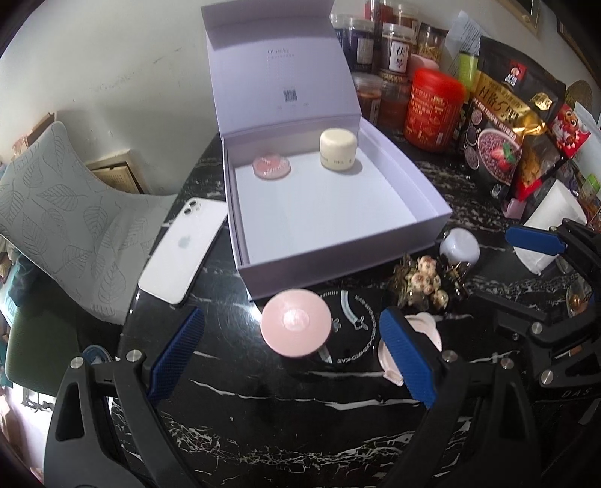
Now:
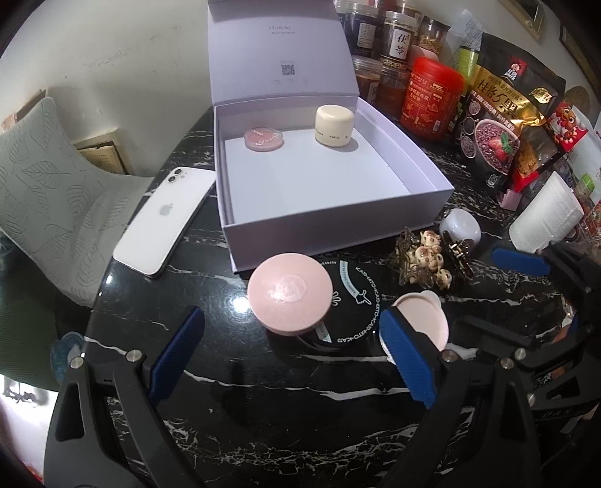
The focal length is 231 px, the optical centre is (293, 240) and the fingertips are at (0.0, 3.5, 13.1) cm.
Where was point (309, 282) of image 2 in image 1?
[311, 315]
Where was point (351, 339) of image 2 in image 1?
[349, 360]
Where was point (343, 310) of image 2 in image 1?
[342, 336]
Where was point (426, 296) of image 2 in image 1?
[421, 318]
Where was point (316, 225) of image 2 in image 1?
[322, 259]
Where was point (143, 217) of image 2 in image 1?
[163, 249]
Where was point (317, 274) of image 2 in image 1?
[318, 308]
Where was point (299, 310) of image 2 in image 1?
[303, 339]
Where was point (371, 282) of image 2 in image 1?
[368, 310]
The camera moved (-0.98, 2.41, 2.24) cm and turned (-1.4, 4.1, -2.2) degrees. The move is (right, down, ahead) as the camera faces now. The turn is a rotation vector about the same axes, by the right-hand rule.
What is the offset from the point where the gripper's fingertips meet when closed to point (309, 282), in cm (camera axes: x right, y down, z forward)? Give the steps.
Same point in image 1: (311, 315)
Lens distortion: too large to triangulate
Estimated depth ≈ 13.4 cm
Right of the camera = (x - centre x) × depth / focal length = (309 - 293) × 13.4 / 231 = 0.9 cm
Down from the camera = (y - centre y) × depth / focal length = (282 - 240) × 13.4 / 231 = 2.4 cm
From the fingertips = (right, down, depth) - fingertips = (0.9, 2.4, 13.4) - (0.0, 3.5, 13.1) = (0.9, -1.1, 0.3) cm
Between the fingers? maybe
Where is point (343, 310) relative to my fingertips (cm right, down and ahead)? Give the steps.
Same point in image 1: (342, 336)
Lens distortion: too large to triangulate
Estimated depth ≈ 14.8 cm
Right of the camera ≈ 3.3 cm
Down from the camera ≈ 4.7 cm
From the fingertips = (right, down, depth) - fingertips = (3.3, 4.7, 14.8) - (0.0, 3.5, 13.1) = (3.3, 1.2, 1.7) cm
Between the fingers? maybe
